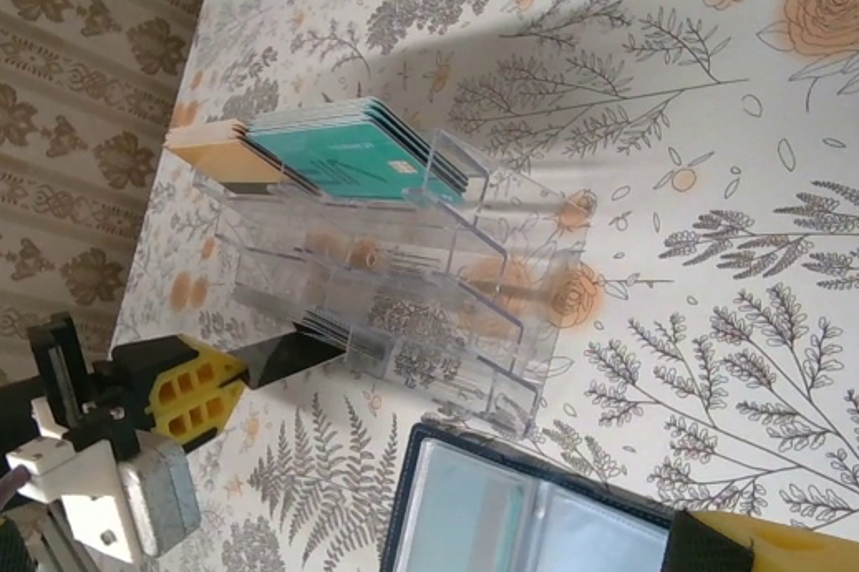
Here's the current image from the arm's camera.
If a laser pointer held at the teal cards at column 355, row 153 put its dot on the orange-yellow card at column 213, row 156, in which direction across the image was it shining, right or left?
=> left
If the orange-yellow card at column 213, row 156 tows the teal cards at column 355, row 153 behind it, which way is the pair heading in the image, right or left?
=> left
